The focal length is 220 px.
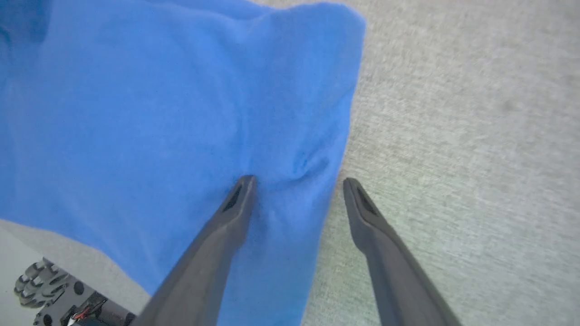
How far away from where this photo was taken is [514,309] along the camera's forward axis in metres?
0.09

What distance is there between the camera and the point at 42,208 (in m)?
0.15

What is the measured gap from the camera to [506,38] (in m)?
0.10

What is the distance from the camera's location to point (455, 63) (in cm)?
9.8

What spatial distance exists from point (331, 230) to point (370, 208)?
31mm

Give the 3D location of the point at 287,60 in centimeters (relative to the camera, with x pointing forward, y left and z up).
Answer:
(10.3, 0.1, 4.7)

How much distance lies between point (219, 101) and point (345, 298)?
4.64 inches

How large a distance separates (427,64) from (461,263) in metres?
0.09

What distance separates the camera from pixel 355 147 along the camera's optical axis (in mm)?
105

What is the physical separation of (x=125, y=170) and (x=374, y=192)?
138 millimetres

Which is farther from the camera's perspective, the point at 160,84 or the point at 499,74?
the point at 160,84

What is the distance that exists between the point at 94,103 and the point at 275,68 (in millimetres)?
119

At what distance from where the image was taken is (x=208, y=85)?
0.394 ft

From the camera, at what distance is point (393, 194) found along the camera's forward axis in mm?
101

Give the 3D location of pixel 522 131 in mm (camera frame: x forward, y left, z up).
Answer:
(92, -100, 13)

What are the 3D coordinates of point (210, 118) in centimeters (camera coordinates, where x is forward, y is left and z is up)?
(12.1, 4.3, 2.3)

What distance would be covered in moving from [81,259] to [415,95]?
238mm

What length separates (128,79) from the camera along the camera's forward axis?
13.2 cm

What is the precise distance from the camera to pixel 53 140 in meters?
0.14

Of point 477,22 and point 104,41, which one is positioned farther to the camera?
point 104,41
